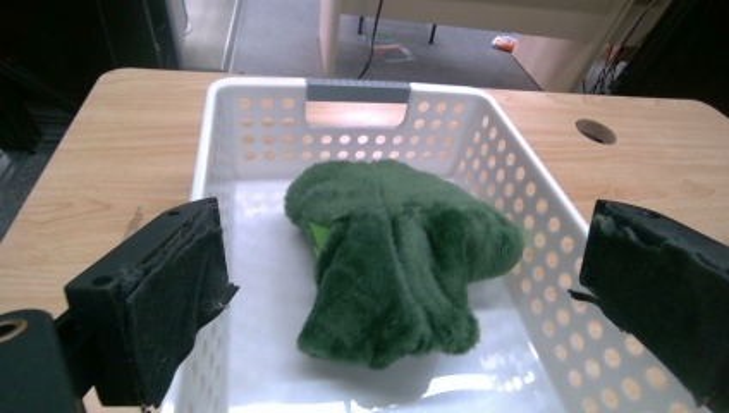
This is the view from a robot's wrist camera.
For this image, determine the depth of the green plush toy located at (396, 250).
About 196 millimeters.
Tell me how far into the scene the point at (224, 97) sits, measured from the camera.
About 252 millimeters.
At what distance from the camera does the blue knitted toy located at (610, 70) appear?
No blue knitted toy visible.
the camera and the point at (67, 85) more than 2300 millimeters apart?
No.
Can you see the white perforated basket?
Yes.
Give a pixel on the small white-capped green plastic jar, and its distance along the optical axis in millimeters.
Small white-capped green plastic jar not found.
